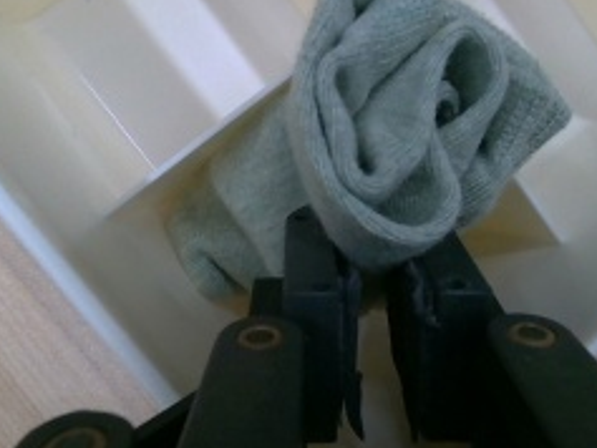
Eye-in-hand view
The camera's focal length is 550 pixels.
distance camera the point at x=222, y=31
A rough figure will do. Around 14 cm.
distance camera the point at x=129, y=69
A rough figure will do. Around 14 cm.
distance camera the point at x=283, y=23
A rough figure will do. Around 14 cm.
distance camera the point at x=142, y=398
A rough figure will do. Around 15 cm.
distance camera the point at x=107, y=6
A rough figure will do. Around 14 cm.
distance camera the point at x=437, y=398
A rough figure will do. Around 7 cm.
